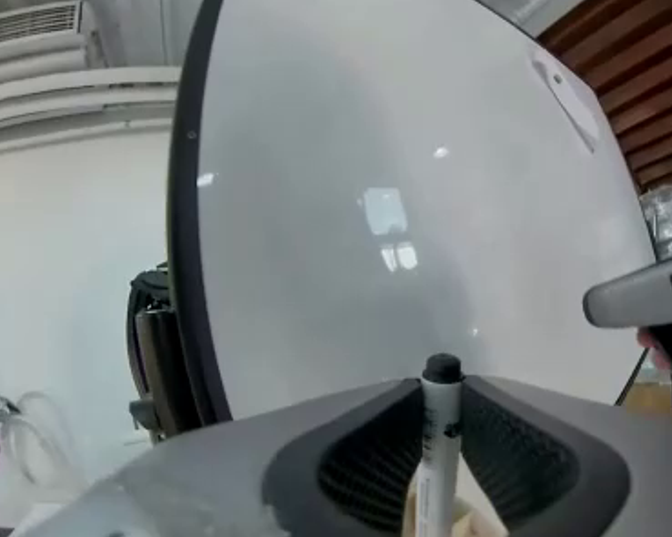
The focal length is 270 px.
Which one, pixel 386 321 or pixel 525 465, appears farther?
pixel 386 321

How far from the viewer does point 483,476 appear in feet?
0.268

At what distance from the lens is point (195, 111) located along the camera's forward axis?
18.6cm

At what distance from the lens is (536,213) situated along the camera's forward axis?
30.2 cm

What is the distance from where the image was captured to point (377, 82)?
0.250 m

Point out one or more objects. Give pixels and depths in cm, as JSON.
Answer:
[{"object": "marker", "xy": [432, 485], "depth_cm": 10.6}, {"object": "whiteboard", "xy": [388, 204], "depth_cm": 22.9}]

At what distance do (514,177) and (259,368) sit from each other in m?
0.359

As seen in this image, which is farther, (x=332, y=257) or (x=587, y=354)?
(x=587, y=354)

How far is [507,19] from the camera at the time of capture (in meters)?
0.430

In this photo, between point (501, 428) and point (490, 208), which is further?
point (490, 208)

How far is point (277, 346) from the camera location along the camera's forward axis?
0.599ft

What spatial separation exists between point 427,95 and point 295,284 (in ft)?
0.852

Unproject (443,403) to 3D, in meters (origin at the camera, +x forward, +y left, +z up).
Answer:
(0.100, -0.040, -0.055)

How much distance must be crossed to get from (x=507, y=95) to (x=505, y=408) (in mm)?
481

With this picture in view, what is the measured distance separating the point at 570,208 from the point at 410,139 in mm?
334

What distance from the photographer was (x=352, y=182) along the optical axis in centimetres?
22.1

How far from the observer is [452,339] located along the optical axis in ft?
0.739

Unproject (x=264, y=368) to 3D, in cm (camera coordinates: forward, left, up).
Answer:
(17.7, 4.6, -6.2)
